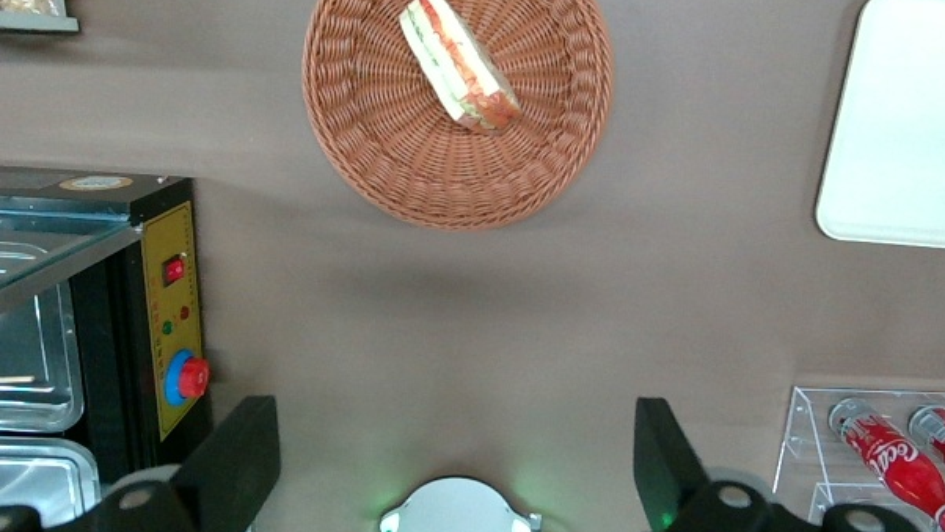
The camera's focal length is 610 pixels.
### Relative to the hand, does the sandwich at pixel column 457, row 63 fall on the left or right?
left

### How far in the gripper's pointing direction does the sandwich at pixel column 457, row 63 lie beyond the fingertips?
384 millimetres.

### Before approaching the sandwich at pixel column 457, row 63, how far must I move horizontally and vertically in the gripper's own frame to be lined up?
Left by 28 millimetres, up by 118 millimetres.

